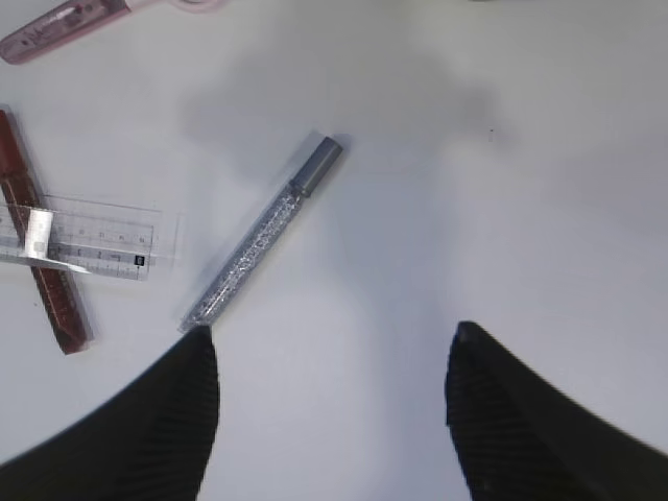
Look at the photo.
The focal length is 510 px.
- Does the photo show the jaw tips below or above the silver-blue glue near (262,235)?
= below
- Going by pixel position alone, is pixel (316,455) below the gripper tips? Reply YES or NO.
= YES
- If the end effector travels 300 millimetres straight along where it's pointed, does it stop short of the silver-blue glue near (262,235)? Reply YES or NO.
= NO
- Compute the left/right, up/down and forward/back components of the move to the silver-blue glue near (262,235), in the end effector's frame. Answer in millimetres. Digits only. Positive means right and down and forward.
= -33, 40, 145
